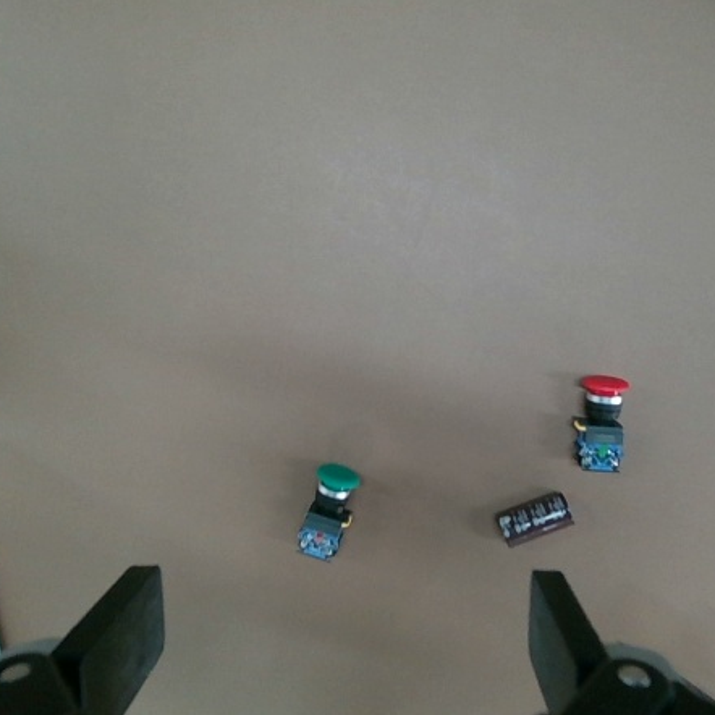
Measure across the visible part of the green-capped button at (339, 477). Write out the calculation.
True size ≈ 3.5 cm
Opposite edges: (317, 477), (358, 477)
Apparent size = 358 - 317 = 41 px
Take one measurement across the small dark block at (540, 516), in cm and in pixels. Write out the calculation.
True size ≈ 6.2 cm
Opposite edges: (501, 531), (567, 506)
Apparent size = √((567 - 501)² + (531 - 506)²) = 71 px
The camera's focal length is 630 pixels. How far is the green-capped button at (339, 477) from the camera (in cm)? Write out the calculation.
Distance = focal length × true size / apparent size = 630 × 3.5 / 41 = 53.8 cm
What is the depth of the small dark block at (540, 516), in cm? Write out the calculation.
Distance = focal length × true size / apparent size = 630 × 6.2 / 71 = 55.0 cm
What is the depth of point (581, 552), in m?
0.57
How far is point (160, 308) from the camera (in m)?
0.56
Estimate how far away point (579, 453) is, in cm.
53.1
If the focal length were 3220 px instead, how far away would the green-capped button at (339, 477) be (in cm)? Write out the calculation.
Distance = focal length × true size / apparent size = 3220 × 3.5 / 41 = 274.9 cm
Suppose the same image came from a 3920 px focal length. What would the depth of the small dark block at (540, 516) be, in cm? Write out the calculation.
Distance = focal length × true size / apparent size = 3920 × 6.2 / 71 = 342.3 cm
